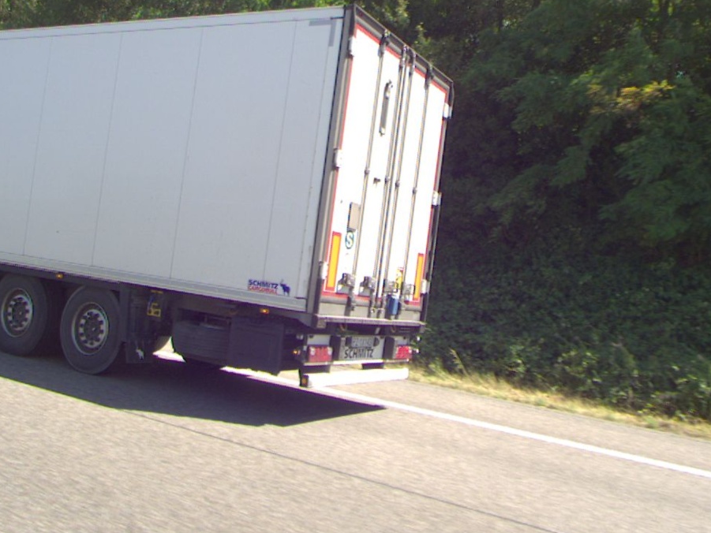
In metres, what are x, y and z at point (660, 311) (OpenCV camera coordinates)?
(5.93, 0.85, 15.42)

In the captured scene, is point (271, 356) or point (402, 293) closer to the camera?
point (402, 293)

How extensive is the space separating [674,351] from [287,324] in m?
9.10

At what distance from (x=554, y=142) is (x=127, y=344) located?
13.2m

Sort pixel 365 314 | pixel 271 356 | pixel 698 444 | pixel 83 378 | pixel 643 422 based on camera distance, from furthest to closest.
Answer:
pixel 643 422, pixel 698 444, pixel 83 378, pixel 271 356, pixel 365 314

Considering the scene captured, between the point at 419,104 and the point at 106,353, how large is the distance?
4.80 metres

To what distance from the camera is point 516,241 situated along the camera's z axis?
61.5 ft

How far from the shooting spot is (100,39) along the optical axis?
29.6 ft

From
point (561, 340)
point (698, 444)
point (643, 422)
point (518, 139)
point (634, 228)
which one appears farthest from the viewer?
point (518, 139)

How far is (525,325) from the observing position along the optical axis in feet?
51.3

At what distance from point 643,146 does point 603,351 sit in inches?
157

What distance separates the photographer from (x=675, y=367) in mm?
13270

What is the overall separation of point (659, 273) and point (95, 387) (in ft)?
37.7

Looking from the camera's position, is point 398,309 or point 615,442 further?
point 615,442

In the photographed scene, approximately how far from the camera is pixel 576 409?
39.3 feet

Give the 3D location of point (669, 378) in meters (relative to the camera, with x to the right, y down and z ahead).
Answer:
(5.25, 1.80, 13.28)

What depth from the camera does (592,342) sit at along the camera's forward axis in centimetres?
1514

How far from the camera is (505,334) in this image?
15386 mm

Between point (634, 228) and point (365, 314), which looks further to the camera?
point (634, 228)

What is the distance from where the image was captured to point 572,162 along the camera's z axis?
51.3ft

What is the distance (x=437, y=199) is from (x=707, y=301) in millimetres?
9515

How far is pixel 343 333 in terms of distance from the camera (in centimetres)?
784

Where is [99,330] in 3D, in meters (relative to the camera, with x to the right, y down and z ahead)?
(-2.95, 0.71, 8.86)
